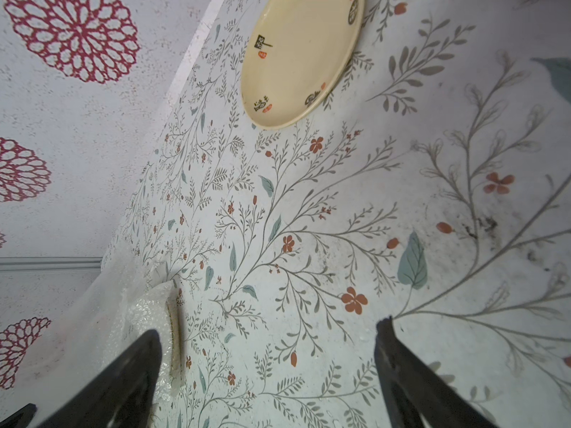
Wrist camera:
the spot at pixel <384, 330> depth: 168 mm
more remote of the spot at pixel <10, 156> and the spot at pixel <372, 283>: The spot at pixel <10, 156>
shallower of the spot at pixel <11, 262> and the spot at pixel <16, 61>: The spot at pixel <16, 61>
the spot at pixel <166, 331> vs the spot at pixel <424, 126> nearer: The spot at pixel <424, 126>
the spot at pixel <372, 283> distance from the spot at pixel <10, 156>: 732 mm
